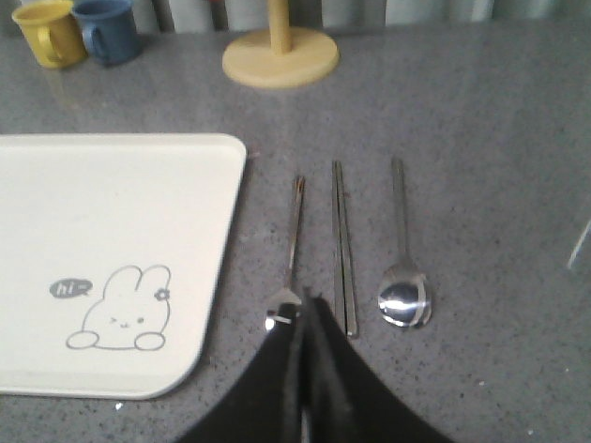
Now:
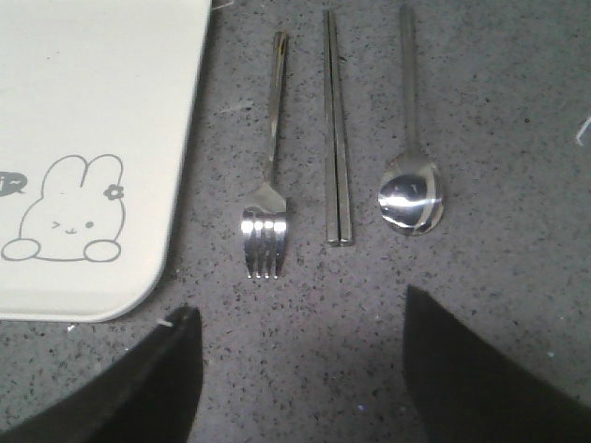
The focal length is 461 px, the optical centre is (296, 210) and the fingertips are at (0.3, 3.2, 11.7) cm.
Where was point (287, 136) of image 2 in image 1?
[303, 252]
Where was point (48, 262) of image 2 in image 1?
[104, 350]
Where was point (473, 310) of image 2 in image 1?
[461, 393]
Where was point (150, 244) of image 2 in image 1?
[189, 336]
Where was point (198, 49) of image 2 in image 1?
[235, 187]
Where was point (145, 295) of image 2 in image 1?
[184, 376]
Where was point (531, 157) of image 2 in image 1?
[502, 269]
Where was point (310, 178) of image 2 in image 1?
[321, 284]
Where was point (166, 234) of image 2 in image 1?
[204, 327]
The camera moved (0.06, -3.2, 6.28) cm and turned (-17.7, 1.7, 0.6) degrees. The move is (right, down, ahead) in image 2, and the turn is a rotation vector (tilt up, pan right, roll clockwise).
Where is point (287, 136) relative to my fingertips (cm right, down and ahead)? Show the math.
Match in image 1: (303, 252)
Lens distortion: small
Without the rotation = (303, 252) rotated by (17.7, -1.7, -0.6) degrees = (289, 108)
Shift in y = 108 − 136 = -28 px
Pixels from centre = 108 − 210 = -102 px
Depth = (focal length × move down − pixels from centre × move ahead) ÷ shift = (461 × (-3.2) − (-102) × 6.28) ÷ (-28) = (-1475.2 − (-640.56)) ÷ (-28) = -834.64 ÷ (-28) = 29.8 cm
Right of the camera = (x − centre x) × depth ÷ focal length = (287 − 296) × 29.8 ÷ 461 = -0.6 cm
Down from the camera = (y − centre y) × depth ÷ focal length = (136 − 210) × 29.8 ÷ 461 = -4.8 cm
From the fingertips = (right, down, depth) − fingertips = (-0.6, -4.8, 29.8) − (0.3, 3.2, 11.7) = (-0.9, -8.0, 18.1) cm
Between the fingers? no
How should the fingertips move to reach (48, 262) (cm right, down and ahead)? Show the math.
Match in image 1: (104, 350)
Lens distortion: small
Without the rotation = (104, 350) rotated by (17.7, -1.7, -0.6) degrees = (97, 206)
Shift in y = 206 − 262 = -56 px
Pixels from centre = 206 − 210 = -4 px
Depth = (focal length × move down − pixels from centre × move ahead) ÷ shift = (461 × (-3.2) − (-4) × 6.28) ÷ (-56) = (-1475.2 − (-25.12)) ÷ (-56) = -1450.08 ÷ (-56) = 25.9 cm
Right of the camera = (x − centre x) × depth ÷ focal length = (48 − 296) × 25.9 ÷ 461 = -13.9 cm
Down from the camera = (y − centre y) × depth ÷ focal length = (262 − 210) × 25.9 ÷ 461 = 2.9 cm
From the fingertips = (right, down, depth) − fingertips = (-13.9, 2.9, 25.9) − (0.3, 3.2, 11.7) = (-14.2, -0.3, 14.2) cm
Between the fingers? no
